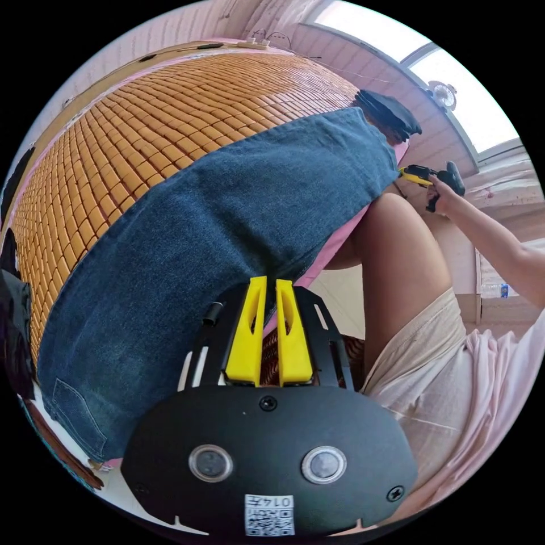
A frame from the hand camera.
Which object lies further away from the lens, pixel [258, 191] or pixel [176, 214]?
Pixel [258, 191]
farther from camera: pixel [361, 324] or pixel [212, 258]?
Pixel [361, 324]
Depth reading at pixel [351, 286]? No need to be exact.
About 100cm
Let me know the depth of pixel [222, 193]. No need to be exact.
About 18cm
For this image, determine the depth of pixel [269, 190]. No need to be exact.
About 20cm
So how far is pixel [222, 193] from pixel [269, 190]? No need to be exact.
About 6cm
Give the 3D distance separating pixel [351, 286] and pixel [212, 258]. No need to be exact.
About 101cm
